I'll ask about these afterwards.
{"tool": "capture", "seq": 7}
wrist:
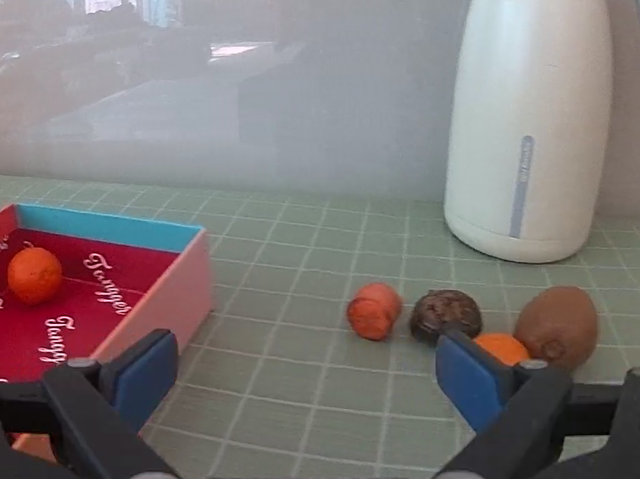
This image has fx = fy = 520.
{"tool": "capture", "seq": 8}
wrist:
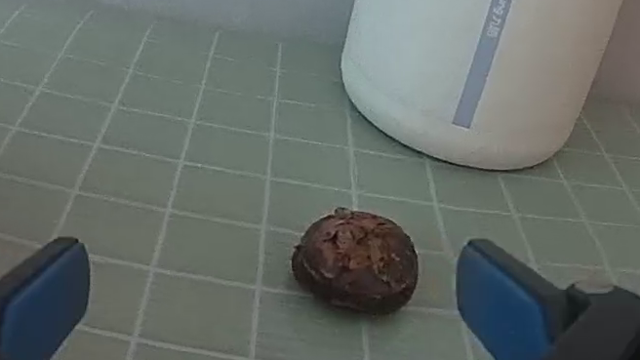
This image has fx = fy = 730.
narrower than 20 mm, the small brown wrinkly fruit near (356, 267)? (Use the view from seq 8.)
no
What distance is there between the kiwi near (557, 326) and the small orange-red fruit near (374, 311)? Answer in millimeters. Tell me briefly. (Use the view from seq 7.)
Just about 99 mm.
